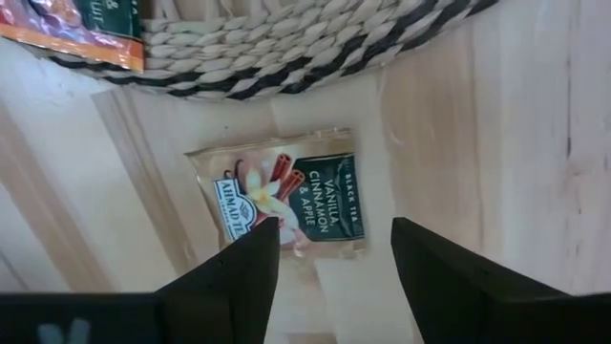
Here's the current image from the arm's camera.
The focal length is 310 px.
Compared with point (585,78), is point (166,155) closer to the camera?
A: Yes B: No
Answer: B
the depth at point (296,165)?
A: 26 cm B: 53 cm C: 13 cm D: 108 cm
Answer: C
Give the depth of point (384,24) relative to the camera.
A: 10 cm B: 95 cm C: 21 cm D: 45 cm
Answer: A
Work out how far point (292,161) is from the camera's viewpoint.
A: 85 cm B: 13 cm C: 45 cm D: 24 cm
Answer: B
